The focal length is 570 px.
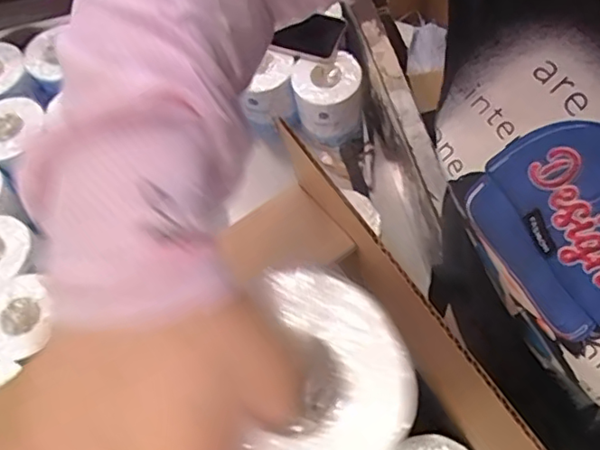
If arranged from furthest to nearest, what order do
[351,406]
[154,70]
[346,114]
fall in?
[346,114], [351,406], [154,70]

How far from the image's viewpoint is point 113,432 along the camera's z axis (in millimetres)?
212

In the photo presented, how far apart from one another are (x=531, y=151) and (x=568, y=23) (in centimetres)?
5.6

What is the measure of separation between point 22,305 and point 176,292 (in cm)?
56.7

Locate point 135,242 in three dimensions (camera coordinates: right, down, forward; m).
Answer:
(-0.055, 0.006, 0.207)

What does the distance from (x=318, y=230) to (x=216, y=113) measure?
157 mm

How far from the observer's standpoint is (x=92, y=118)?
0.21m

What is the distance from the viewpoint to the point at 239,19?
0.923 feet

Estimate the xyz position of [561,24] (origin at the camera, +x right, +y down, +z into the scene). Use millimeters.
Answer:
(106, -81, 218)

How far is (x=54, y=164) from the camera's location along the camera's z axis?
0.752 feet

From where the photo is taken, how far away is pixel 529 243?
23.8 cm

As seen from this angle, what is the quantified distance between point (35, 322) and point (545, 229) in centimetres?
62.1

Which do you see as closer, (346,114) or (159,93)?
(159,93)

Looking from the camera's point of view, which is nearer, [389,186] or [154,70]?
[154,70]

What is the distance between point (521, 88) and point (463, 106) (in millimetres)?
30

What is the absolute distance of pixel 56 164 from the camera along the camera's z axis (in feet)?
0.75

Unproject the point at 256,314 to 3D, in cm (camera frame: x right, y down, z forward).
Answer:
(-1.6, 3.5, 23.1)

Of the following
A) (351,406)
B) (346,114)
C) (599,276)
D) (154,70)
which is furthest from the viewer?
(346,114)

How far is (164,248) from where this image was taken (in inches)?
8.17

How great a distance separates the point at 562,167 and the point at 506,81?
0.149 ft

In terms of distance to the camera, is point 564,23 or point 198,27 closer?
point 564,23

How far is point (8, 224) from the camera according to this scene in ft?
2.48

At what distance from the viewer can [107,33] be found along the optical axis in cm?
24.2
